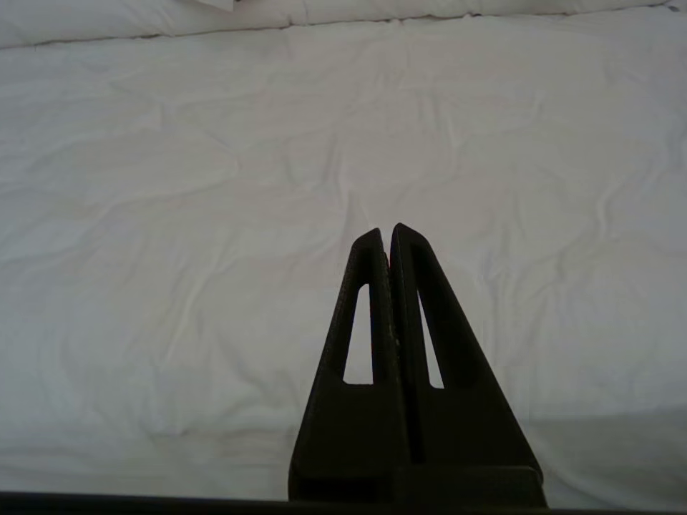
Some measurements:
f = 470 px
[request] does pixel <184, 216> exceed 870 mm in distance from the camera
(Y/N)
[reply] N
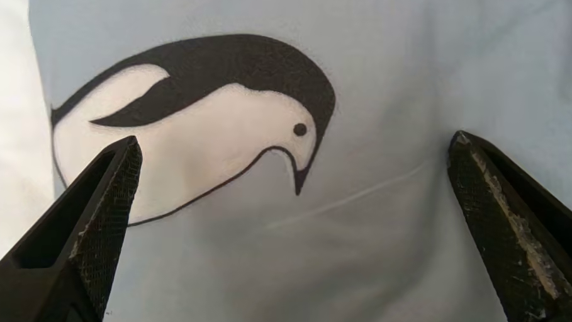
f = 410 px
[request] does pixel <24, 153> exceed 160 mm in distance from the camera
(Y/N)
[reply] Y
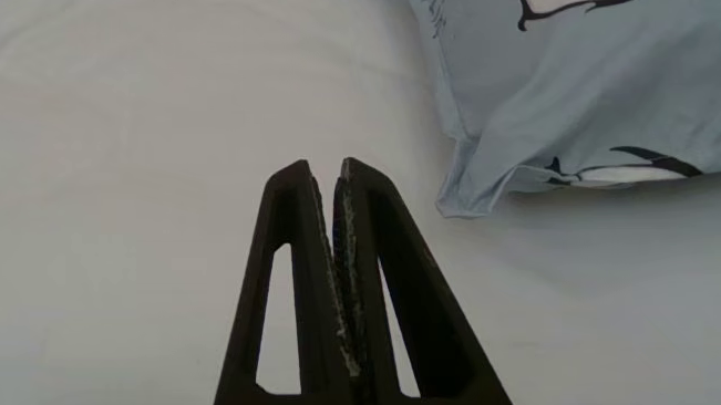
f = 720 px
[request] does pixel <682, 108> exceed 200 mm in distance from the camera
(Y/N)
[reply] Y
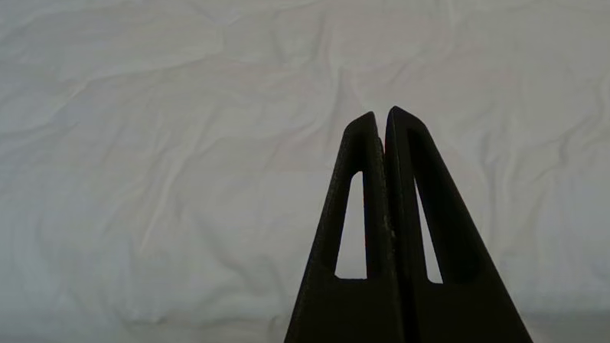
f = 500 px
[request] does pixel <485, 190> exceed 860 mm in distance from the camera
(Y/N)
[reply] N
